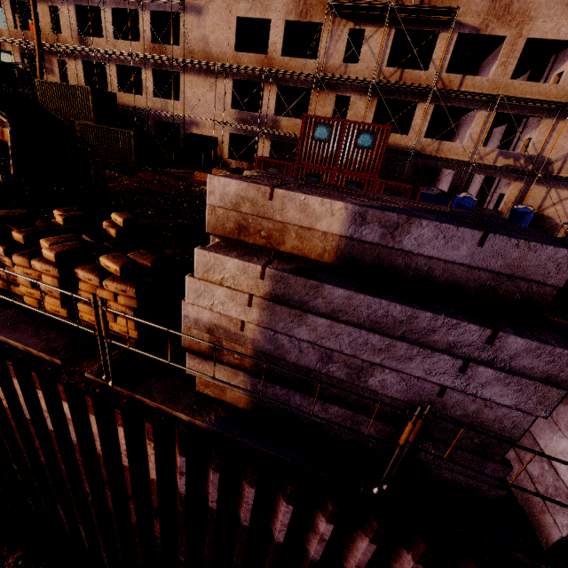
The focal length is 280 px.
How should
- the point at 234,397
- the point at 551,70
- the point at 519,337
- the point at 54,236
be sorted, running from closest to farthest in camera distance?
the point at 519,337
the point at 234,397
the point at 54,236
the point at 551,70

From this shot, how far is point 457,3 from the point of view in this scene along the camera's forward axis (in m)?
18.0

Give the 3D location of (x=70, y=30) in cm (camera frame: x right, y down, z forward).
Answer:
(-1963, -2331, 2612)

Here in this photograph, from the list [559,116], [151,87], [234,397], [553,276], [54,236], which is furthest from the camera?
[151,87]

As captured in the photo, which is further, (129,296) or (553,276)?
(129,296)

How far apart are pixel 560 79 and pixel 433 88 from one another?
28.7 feet

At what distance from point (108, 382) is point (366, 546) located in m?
3.93

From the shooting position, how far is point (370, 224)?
10.5 ft

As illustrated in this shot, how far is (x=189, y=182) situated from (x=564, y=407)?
73.3ft

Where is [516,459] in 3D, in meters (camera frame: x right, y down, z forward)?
(3.03, 2.29, 3.71)

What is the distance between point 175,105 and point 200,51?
4.80 meters

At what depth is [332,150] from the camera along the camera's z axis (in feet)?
53.3

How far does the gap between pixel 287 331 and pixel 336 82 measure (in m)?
24.5

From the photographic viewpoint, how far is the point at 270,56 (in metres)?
22.3

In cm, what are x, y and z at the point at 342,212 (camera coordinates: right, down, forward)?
(66, -81, 323)

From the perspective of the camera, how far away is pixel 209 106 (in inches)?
988

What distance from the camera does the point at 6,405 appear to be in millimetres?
4844

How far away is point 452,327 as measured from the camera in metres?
2.74

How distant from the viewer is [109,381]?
4137 millimetres

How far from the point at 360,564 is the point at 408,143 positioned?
24.6 m

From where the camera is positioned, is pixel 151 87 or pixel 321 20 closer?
pixel 321 20

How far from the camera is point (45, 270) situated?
4695 millimetres

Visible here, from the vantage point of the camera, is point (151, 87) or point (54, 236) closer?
point (54, 236)
